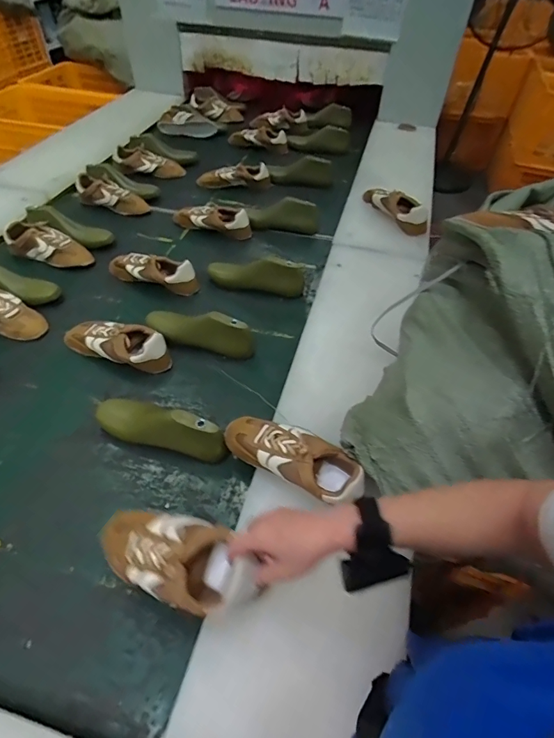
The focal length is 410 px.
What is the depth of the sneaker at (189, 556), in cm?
49.4
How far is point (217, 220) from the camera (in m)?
1.097
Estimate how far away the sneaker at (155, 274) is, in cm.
96.0
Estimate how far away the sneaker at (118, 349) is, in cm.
80.9
